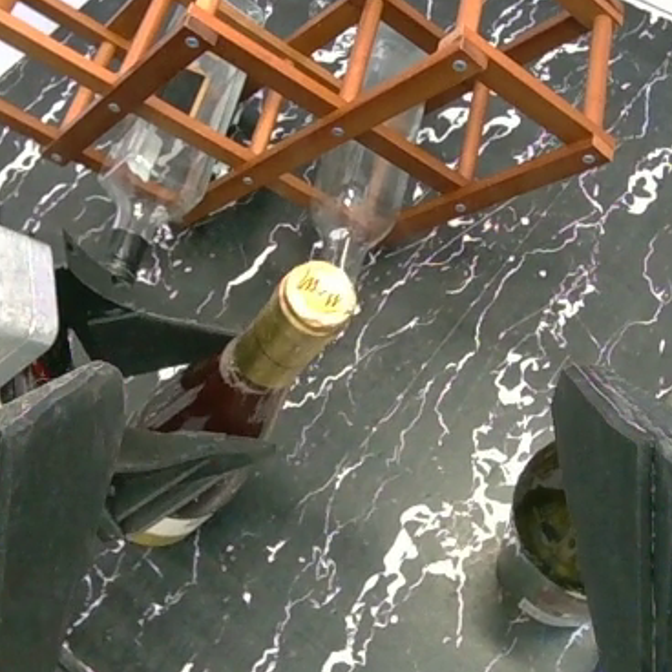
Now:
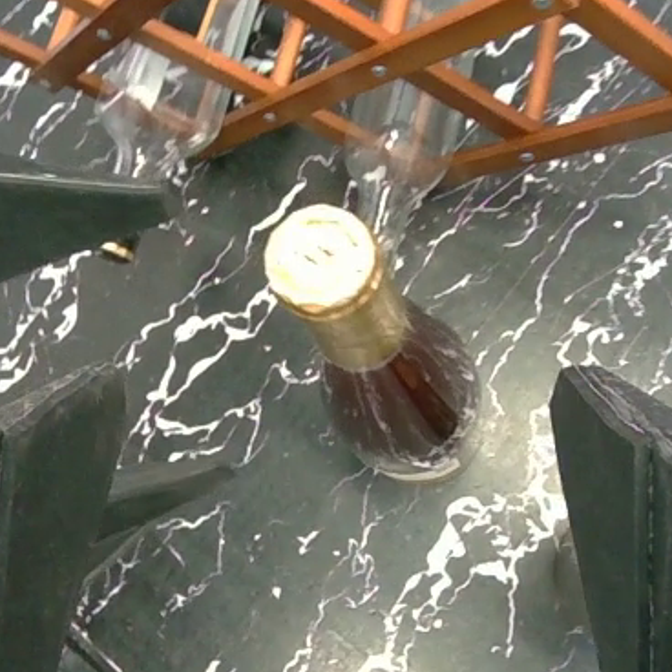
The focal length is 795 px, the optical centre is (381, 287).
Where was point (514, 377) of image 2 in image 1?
[458, 401]
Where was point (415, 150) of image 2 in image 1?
[368, 206]
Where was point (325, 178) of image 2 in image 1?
[294, 241]
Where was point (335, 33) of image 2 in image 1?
[303, 103]
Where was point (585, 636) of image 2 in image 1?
[526, 625]
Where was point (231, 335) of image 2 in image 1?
hidden
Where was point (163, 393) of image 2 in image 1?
hidden
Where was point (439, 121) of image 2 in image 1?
[388, 181]
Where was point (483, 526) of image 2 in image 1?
[433, 530]
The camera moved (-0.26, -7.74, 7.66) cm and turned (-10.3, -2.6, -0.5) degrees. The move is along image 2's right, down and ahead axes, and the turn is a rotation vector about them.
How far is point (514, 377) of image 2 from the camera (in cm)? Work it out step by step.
Same point in image 1: (458, 401)
Lens distortion: small
Without the rotation = (458, 401) rotated by (10.3, 2.6, 0.5) degrees = (493, 258)
Disparity in y = 258 - 377 = -119 px
Pixels from centre = 258 - 287 = -29 px
Depth = (focal length * move down - pixels from centre * move ahead) / disparity = (795 * (-7.74) - (-29) * 7.66) / (-119) = (-6153.3 - (-222.14)) / (-119) = -5931.16 / (-119) = 49.8 cm
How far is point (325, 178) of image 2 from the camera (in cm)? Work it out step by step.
Same point in image 1: (294, 241)
Lens distortion: small
Without the rotation = (294, 241) rotated by (10.3, 2.6, 0.5) degrees = (330, 94)
Disparity in y = 94 - 178 = -84 px
Pixels from centre = 94 - 287 = -193 px
Depth = (focal length * move down - pixels from centre * move ahead) / disparity = (795 * (-7.74) - (-193) * 7.66) / (-84) = (-6153.3 - (-1478.38)) / (-84) = -4674.92 / (-84) = 55.7 cm
